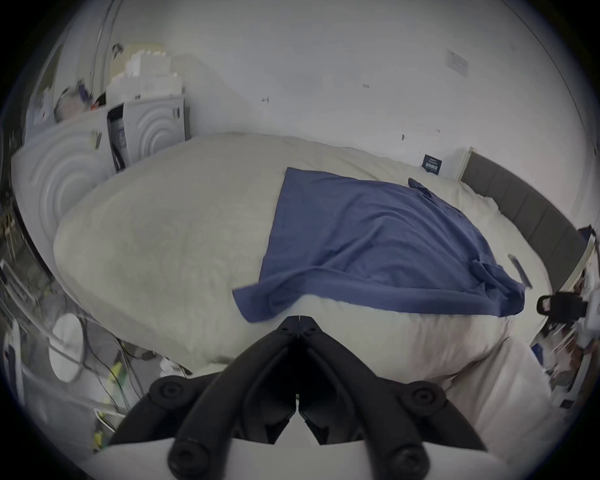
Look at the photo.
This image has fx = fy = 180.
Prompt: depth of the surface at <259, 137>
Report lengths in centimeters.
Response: 95.3 centimeters

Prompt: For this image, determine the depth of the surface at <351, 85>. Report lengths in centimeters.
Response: 88.2 centimeters

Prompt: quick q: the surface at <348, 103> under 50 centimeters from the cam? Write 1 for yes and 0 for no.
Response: 0

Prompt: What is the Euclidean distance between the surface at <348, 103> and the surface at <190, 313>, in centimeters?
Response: 133.7 centimeters

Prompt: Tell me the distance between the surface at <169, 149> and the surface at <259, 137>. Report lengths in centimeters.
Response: 50.9 centimeters

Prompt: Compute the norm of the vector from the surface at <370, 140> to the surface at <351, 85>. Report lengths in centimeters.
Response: 41.0 centimeters

